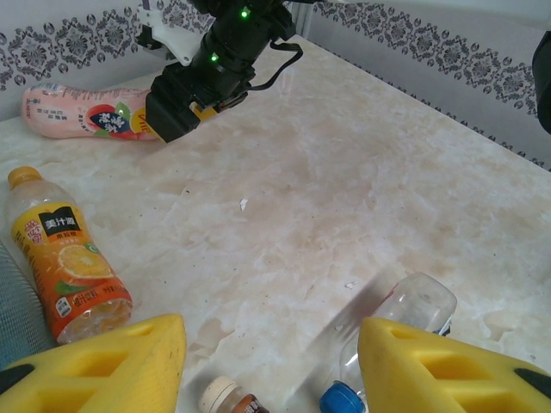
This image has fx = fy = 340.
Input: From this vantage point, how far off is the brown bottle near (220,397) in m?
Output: approximately 0.259 m
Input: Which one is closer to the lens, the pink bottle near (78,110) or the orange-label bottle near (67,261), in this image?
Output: the orange-label bottle
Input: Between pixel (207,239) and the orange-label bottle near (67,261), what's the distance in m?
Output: approximately 0.144 m
